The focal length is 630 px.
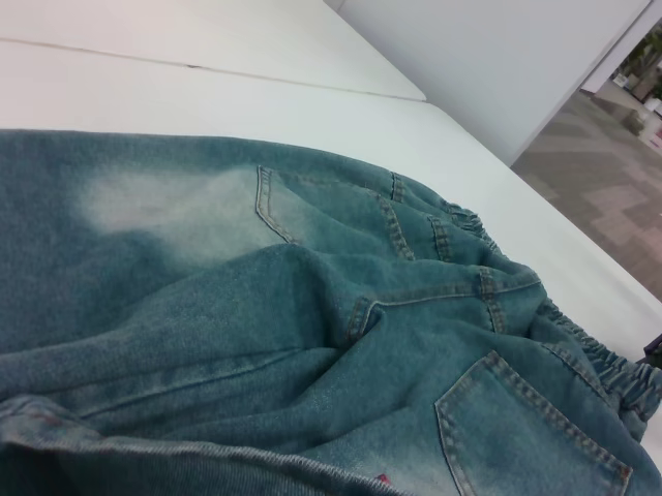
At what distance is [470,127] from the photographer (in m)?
0.954

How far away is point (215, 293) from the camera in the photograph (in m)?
0.288

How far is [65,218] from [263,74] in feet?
1.179

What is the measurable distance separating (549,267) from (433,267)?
0.260 meters

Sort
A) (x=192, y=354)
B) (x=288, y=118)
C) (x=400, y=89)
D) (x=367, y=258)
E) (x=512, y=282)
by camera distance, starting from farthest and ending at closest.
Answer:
1. (x=400, y=89)
2. (x=288, y=118)
3. (x=512, y=282)
4. (x=367, y=258)
5. (x=192, y=354)

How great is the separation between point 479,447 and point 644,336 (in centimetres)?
38.2

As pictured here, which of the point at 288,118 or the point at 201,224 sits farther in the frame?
the point at 288,118

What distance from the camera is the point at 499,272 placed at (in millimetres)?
484

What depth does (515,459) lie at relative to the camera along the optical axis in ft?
1.186

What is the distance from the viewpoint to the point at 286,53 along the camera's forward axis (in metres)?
0.724

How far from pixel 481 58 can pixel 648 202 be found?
344.1 centimetres

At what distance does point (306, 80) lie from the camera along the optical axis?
689mm

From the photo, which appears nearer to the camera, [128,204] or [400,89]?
[128,204]

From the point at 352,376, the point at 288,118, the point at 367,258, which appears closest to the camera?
the point at 352,376

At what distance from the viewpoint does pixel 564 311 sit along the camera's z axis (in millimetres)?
583

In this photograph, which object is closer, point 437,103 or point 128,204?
point 128,204

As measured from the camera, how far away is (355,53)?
0.898 metres

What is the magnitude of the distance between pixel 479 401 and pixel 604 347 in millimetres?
173

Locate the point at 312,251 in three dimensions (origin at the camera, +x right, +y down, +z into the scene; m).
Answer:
(-0.007, 0.000, 0.351)

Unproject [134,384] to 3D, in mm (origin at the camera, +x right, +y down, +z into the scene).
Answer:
(-72, 51, 242)

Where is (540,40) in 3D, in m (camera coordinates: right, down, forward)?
(0.303, -0.297, 0.893)

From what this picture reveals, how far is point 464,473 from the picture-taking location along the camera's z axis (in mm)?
331

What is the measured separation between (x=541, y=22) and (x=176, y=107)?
625mm
